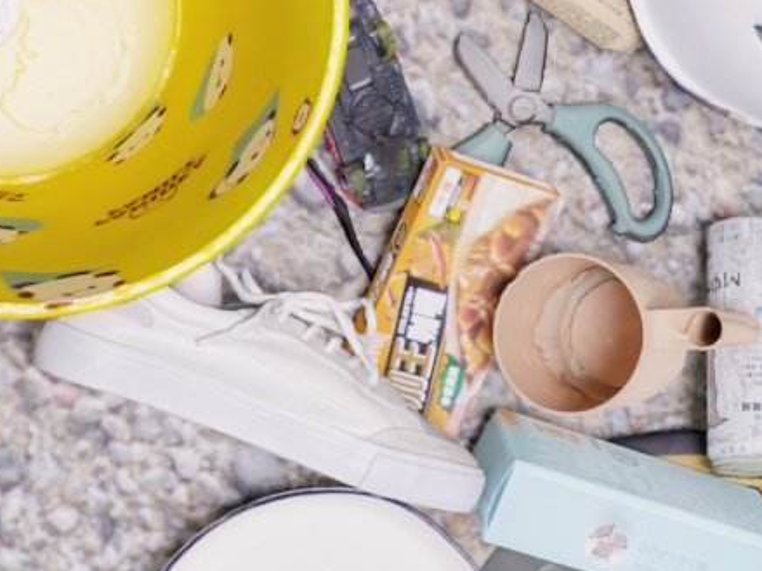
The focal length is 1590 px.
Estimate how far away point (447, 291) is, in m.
0.852
